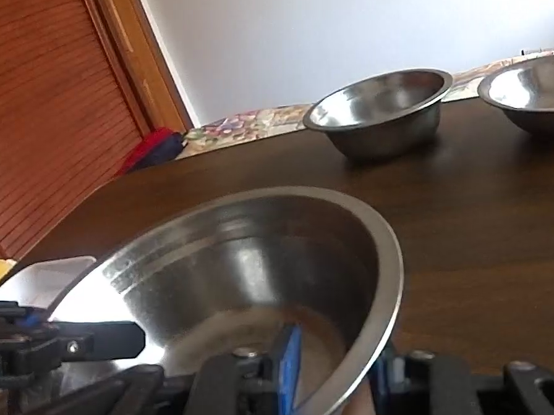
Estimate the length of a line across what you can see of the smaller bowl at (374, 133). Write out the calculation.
Real size ≈ 9.2 cm
Edge pixels: (328, 136), (444, 95)
Apparent size = √((444 − 328)² + (136 − 95)²) = 123 px
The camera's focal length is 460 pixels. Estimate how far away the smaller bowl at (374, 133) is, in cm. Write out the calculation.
Depth = focal length × real size / apparent size = 460 × 9.2 / 123 = 34.4 cm
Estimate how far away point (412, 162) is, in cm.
33.6
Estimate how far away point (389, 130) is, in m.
0.322
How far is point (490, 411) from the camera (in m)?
0.084
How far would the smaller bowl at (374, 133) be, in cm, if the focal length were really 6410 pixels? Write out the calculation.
Depth = focal length × real size / apparent size = 6410 × 9.2 / 123 = 479.4 cm
